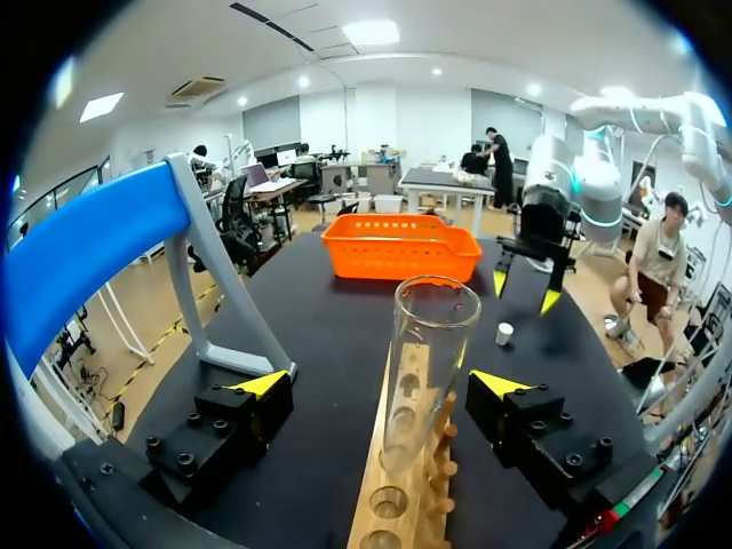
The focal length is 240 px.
Prompt: Depth to the point at (370, 372), please. No need to be exact.
Response: 283 mm.

Prompt: If I drew a straight line from the point at (273, 106) to the point at (375, 286), how long would it be? No need to be exact.
Response: 6151 mm.

Prompt: Which lies at the greater depth: the point at (273, 106) or the point at (400, 460)?
Response: The point at (273, 106).

Prompt: What's the range from the camera to the point at (300, 406)? No need to be exact.
Response: 238 mm.

Prompt: Estimate, in the real 3D scene, the distance from the point at (300, 406) to the point at (370, 372). No need to be exact.
Response: 94 mm.

Prompt: Find which of the point at (397, 195) and the point at (363, 335) lies farther from the camera.
Response: The point at (397, 195).

Prompt: So is the point at (375, 286) further from the camera than 300 mm, would you say?
Response: Yes.

Prompt: The point at (363, 335) is how far from the point at (397, 195)? No need to be exact.
Response: 3901 mm.

